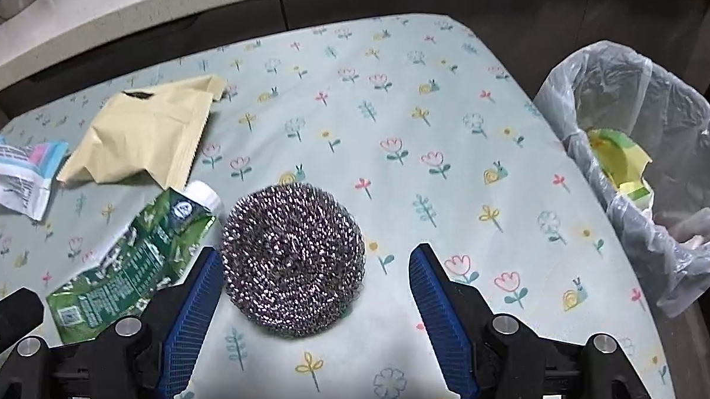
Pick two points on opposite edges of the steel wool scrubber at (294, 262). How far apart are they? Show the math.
Real span ≈ 7.6 cm
Edges: (288, 183), (300, 337)
Apparent span = √((300 - 288)² + (337 - 183)²) = 154 px
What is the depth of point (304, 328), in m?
0.159
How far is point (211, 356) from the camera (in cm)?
17.3
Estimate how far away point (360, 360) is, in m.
0.162
